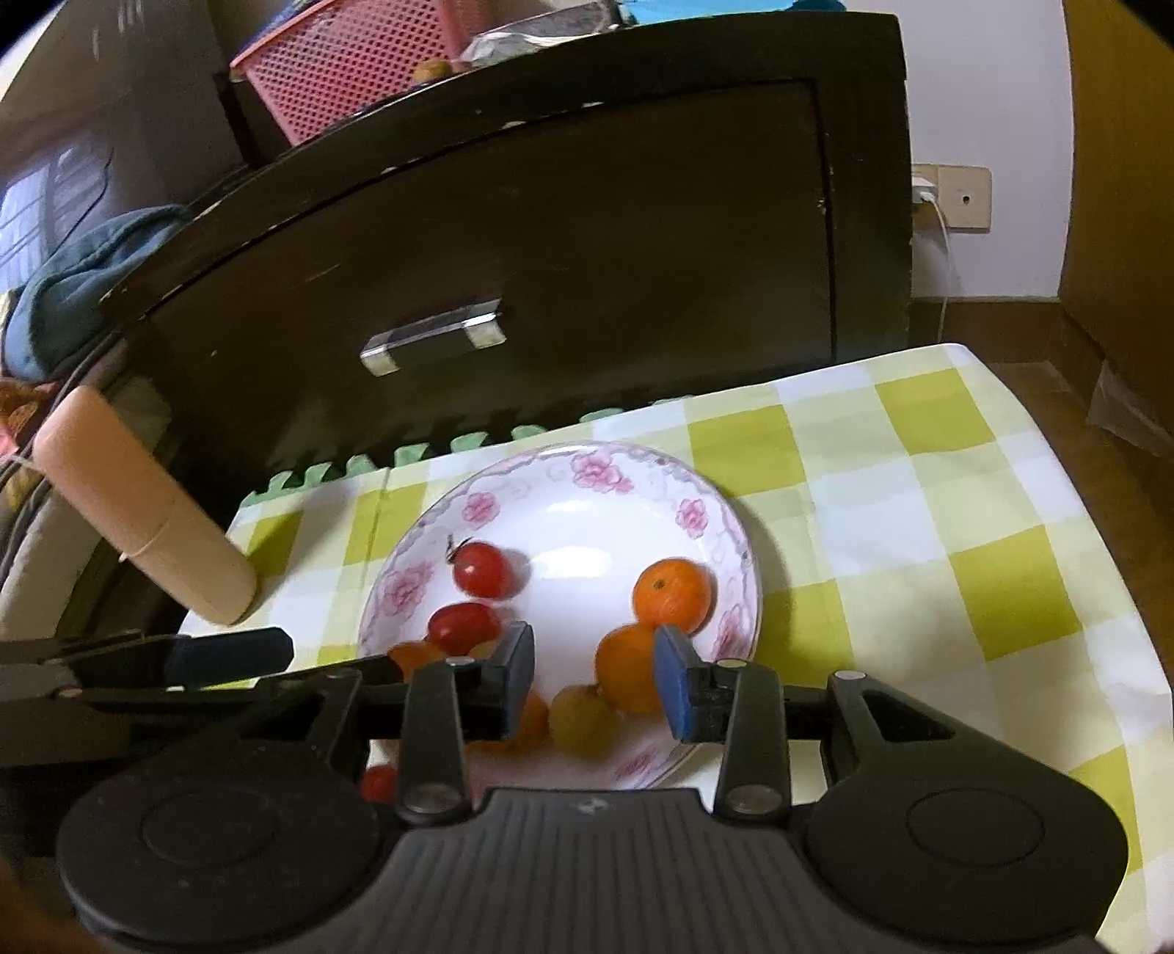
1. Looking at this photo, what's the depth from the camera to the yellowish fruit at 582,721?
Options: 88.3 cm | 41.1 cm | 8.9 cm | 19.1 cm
19.1 cm
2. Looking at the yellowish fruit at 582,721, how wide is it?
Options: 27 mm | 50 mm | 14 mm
27 mm
